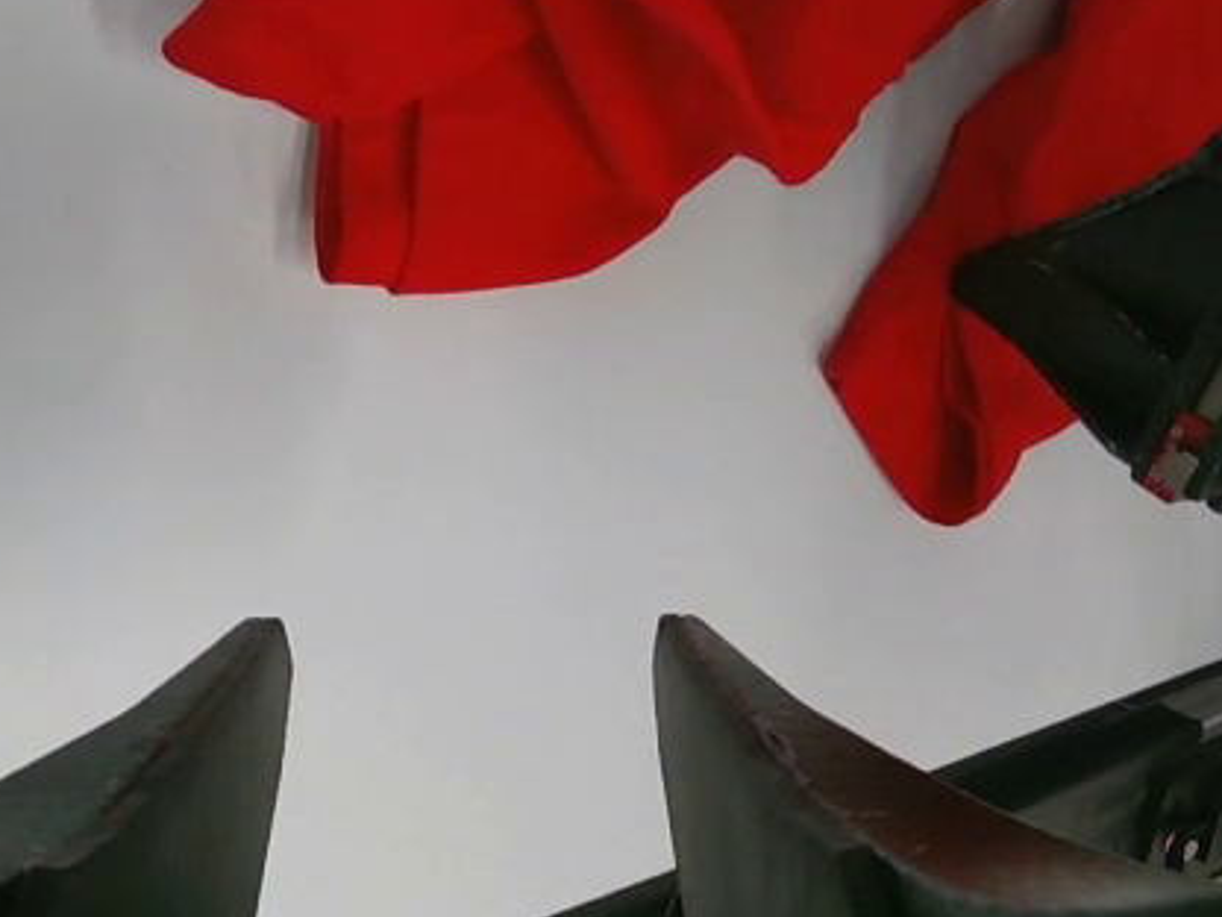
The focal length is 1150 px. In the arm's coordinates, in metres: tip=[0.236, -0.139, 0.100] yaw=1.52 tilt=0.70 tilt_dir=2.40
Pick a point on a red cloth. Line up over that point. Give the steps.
Red cloth: at (559, 60)
Spot straight below the gripper: (244, 453)
Offset right in the picture ≈ 0.056 m
Offset up in the picture ≈ 0.072 m
Picture right, in the arm's axes = (cos(yaw), sin(yaw)) = (cos(1.52), sin(1.52)) = (0.051, 0.999)
Picture up, in the arm's axes = (-sin(yaw), cos(yaw)) = (-0.999, 0.051)
Move = offset right × picture right + offset up × picture up = 0.056 × (0.051, 0.999) + 0.072 × (-0.999, 0.051) = (-0.069, 0.060) m
Goal = tip + move = (0.236, -0.139) + (-0.069, 0.060) = (0.167, -0.079) m
Distance to move = √((-0.069)² + 0.060²) = 0.091 m
Lined up before the move (within 0.02 m)? 0.091 ≥ 0.02, so no
